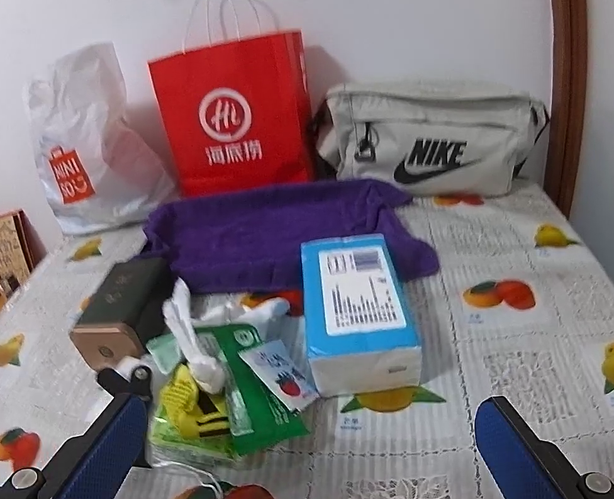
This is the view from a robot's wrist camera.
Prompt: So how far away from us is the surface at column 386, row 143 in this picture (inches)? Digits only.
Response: 22.1

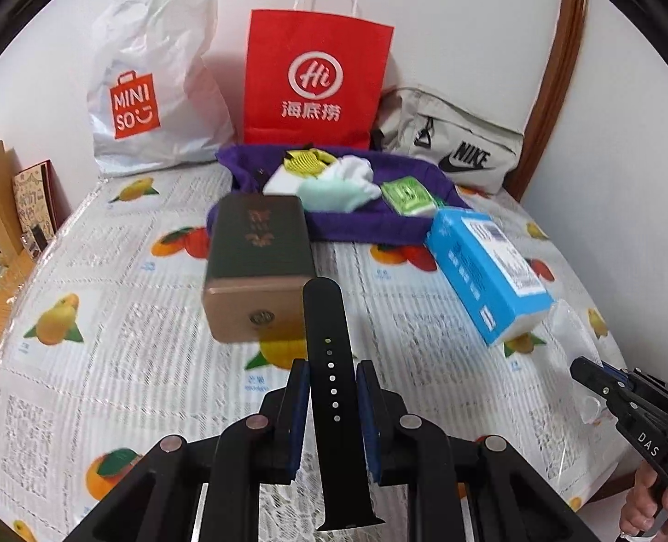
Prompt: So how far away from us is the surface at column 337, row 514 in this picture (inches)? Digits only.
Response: 2.8

